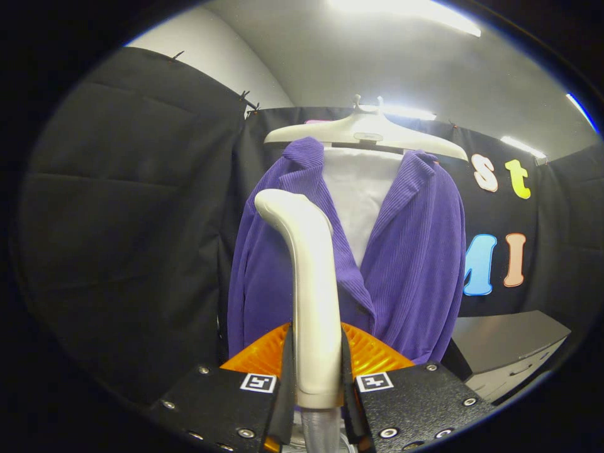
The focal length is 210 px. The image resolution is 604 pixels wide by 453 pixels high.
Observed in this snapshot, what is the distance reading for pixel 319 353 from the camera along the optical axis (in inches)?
3.56

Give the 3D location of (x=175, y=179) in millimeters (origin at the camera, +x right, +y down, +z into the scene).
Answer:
(-511, -220, 702)

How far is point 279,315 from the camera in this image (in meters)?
0.28

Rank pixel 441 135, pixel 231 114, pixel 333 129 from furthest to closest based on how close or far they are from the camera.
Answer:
pixel 231 114 → pixel 441 135 → pixel 333 129

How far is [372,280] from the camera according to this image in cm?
25.7

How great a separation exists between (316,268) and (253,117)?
49.67 inches

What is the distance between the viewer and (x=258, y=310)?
0.30 meters

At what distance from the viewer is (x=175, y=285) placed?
2.220ft

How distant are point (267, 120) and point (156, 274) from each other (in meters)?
1.06

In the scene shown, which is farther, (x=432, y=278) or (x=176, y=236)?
(x=176, y=236)

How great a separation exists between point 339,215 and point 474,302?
0.83m

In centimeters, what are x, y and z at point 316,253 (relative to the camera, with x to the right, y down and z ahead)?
(0.9, 2.0, 13.1)

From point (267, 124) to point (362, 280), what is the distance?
3.696 ft

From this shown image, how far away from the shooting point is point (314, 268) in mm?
125

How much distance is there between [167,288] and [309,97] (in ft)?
10.80

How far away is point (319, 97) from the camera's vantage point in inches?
100.57

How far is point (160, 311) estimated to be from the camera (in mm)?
587

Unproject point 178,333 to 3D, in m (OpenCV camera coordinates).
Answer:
(-0.522, 0.490, 0.623)

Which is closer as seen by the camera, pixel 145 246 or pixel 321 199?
pixel 321 199

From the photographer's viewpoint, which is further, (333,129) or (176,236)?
(176,236)

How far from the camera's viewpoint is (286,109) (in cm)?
104.0

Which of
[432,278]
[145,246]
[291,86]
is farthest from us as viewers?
[291,86]

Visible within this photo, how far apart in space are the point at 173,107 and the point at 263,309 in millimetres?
931
